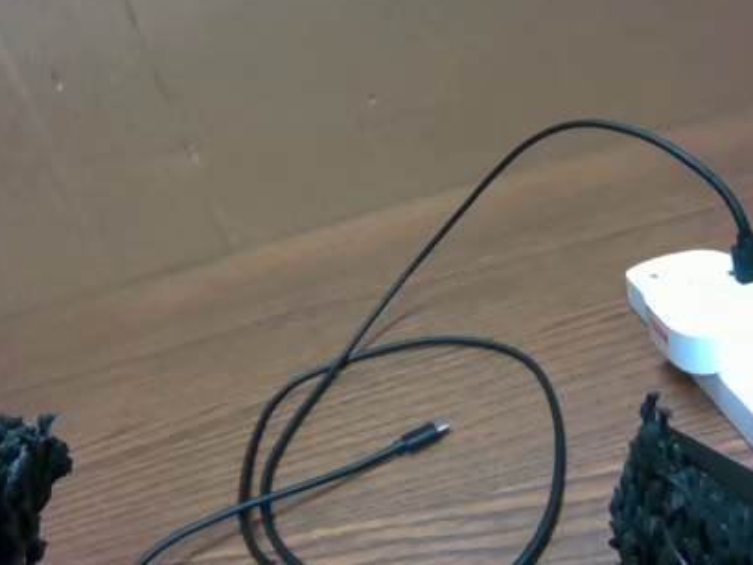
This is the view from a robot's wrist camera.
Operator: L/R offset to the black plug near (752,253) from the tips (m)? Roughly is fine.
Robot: right by 0.19
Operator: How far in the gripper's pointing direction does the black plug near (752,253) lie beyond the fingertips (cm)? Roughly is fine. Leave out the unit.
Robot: 18
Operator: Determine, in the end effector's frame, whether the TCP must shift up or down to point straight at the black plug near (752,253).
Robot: down
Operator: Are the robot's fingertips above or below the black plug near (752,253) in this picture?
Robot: below
